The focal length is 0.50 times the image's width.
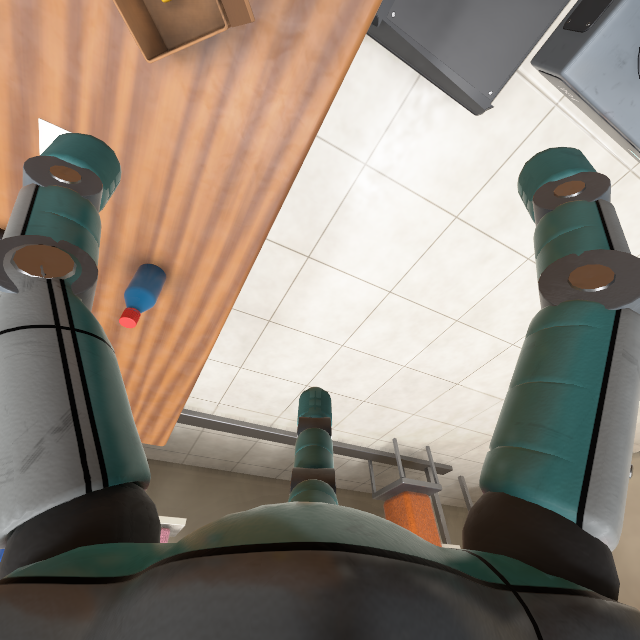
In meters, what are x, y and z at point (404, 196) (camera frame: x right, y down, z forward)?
(0.365, -0.533, 1.452)

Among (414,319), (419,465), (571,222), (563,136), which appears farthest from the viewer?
(419,465)

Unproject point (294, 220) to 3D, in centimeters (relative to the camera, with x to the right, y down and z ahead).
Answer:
(-11.5, -44.7, 151.3)

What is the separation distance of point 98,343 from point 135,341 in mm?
947

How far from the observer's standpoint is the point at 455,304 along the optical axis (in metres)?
1.92

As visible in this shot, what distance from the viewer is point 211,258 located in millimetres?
718

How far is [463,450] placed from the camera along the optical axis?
335.6cm

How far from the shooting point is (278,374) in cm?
233.7

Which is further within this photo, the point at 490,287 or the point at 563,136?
the point at 490,287

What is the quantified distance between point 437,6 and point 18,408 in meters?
1.17

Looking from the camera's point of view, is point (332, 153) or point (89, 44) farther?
point (332, 153)

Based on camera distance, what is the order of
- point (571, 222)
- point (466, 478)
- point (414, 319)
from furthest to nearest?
point (466, 478) → point (414, 319) → point (571, 222)

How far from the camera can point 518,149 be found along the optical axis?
133.1 cm

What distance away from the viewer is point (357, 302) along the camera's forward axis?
1883 mm

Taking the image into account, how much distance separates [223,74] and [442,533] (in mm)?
3708

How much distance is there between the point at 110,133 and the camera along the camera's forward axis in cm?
54.2

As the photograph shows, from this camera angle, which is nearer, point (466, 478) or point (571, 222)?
point (571, 222)

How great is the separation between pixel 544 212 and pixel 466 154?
149.5 centimetres

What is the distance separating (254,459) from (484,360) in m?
2.32

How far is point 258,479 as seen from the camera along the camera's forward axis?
141.85 inches

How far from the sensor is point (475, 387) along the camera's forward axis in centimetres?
254.6

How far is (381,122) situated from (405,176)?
0.24m

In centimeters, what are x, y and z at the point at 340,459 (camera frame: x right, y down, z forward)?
(20.7, 141.0, 340.3)
